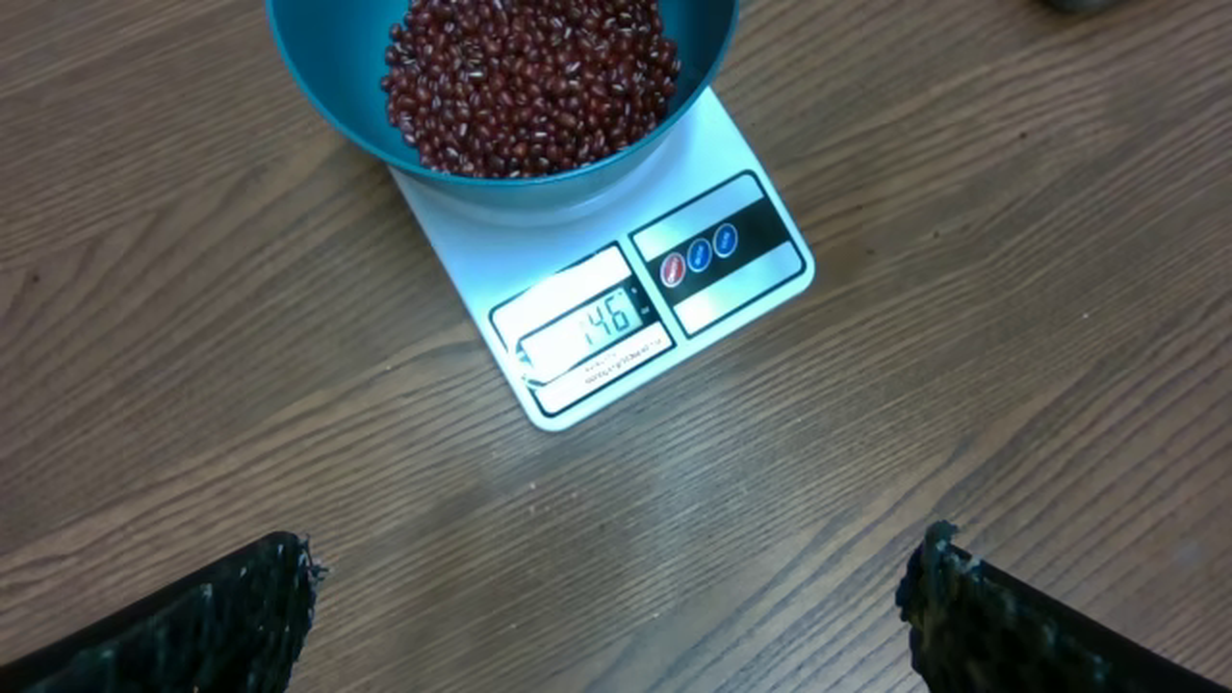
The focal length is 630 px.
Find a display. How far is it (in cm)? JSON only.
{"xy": [605, 320], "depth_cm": 28.7}
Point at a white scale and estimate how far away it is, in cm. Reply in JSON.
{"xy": [609, 282], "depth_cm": 28.7}
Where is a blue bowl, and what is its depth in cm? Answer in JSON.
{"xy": [332, 31], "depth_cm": 24.6}
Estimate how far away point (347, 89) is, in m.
0.247
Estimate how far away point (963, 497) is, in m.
0.296
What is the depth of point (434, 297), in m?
0.303
